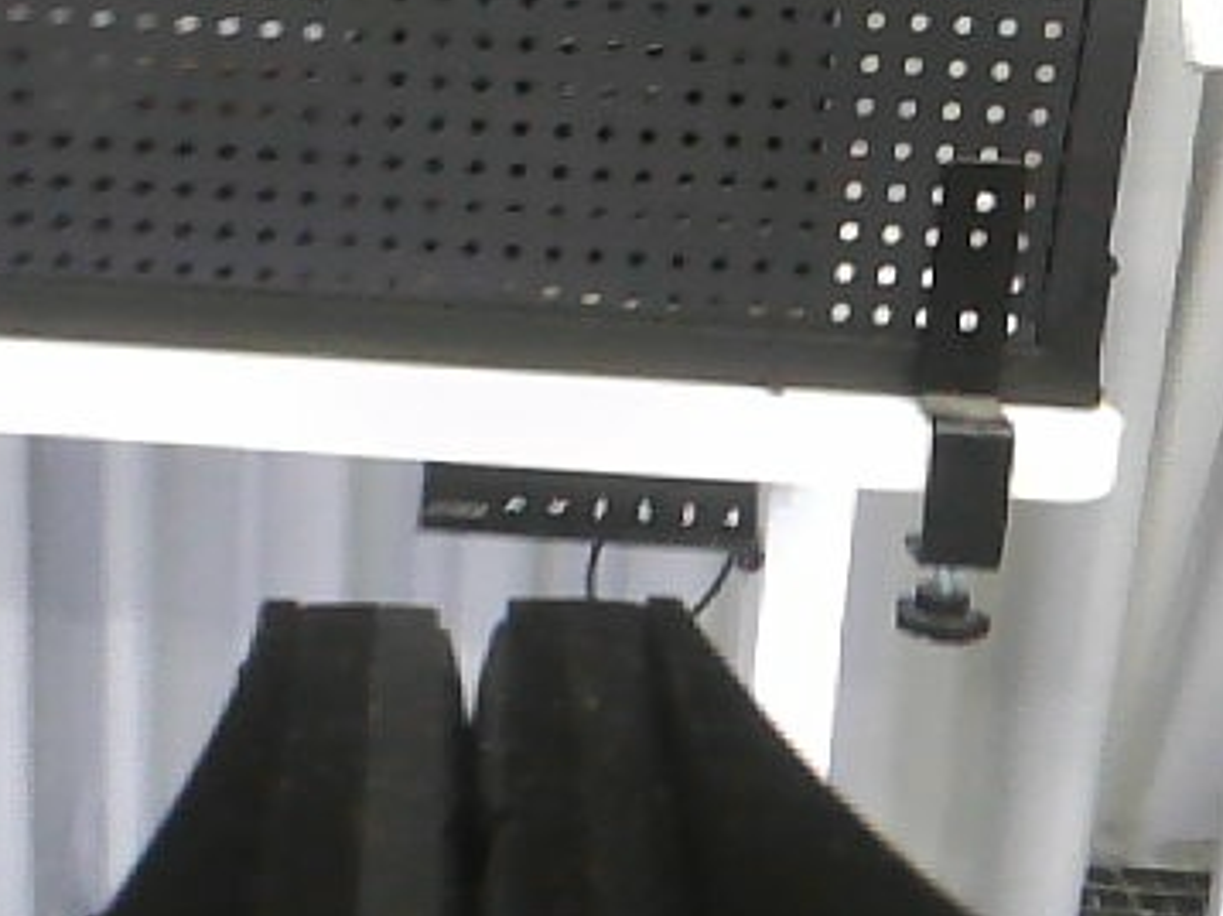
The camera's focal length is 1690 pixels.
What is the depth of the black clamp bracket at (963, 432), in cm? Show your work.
True size ≈ 18.5 cm
Edges: (948, 641), (983, 160)
Size in pixels = sqrt((983 - 948)^2 + (641 - 160)^2) = 482 px
Distance from the camera = focal length * true size / size in pixels = 1690 * 18.5 / 482 = 64.9 cm
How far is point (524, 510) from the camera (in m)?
0.644
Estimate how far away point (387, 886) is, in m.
0.084
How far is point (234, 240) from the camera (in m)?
0.659
